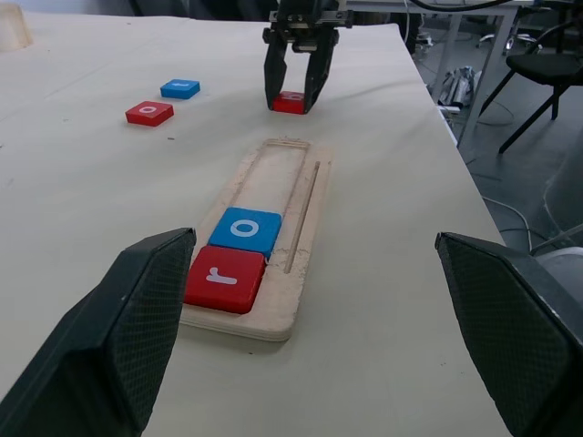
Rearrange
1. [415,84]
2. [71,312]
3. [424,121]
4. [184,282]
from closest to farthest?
[71,312]
[184,282]
[424,121]
[415,84]

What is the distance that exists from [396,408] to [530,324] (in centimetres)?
6.7

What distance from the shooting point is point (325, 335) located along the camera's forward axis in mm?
142

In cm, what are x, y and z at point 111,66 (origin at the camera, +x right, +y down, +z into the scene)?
(-21.7, -18.8, 43.0)

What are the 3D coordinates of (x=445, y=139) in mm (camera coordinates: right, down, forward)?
(124, -65, 286)

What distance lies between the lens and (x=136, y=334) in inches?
2.53

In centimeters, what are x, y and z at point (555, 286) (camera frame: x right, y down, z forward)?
(4.9, 1.2, 6.6)

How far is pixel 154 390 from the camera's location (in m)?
0.073

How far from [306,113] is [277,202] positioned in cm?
14.2

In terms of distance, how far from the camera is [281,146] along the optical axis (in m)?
0.261

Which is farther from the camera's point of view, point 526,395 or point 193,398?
point 193,398

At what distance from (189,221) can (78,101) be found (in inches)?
9.17

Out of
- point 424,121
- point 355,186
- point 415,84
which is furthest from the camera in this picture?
point 415,84

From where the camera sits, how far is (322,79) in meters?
0.313

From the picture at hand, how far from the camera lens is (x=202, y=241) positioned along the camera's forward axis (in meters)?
0.173

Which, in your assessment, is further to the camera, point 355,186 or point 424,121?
point 424,121

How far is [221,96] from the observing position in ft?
1.152

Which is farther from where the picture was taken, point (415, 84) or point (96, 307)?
point (415, 84)

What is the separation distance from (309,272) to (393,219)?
64 millimetres

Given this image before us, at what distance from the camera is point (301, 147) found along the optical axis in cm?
25.8

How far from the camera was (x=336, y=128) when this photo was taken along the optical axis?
295 millimetres

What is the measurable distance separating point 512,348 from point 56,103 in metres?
0.396
